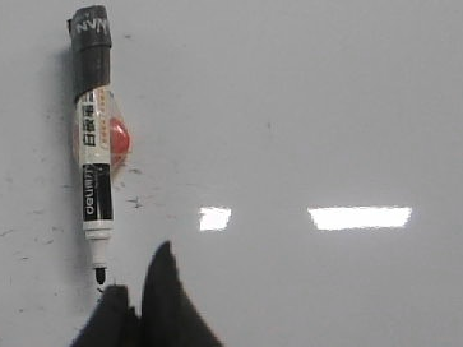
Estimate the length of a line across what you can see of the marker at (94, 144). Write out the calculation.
True span ≈ 1.9 cm
Endpoints: (74, 146), (111, 144)
Apparent span = √((111 - 74)² + (146 - 144)²) = 37 px
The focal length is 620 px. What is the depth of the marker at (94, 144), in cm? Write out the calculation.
Depth = focal length · true span / apparent span = 620 · 1.9 / 37 = 31.8 cm
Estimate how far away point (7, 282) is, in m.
0.326
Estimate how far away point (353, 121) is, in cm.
33.5
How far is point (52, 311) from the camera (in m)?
0.324
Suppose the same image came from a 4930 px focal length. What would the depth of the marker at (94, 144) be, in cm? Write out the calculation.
Depth = focal length · true span / apparent span = 4930 · 1.9 / 37 = 253.2 cm
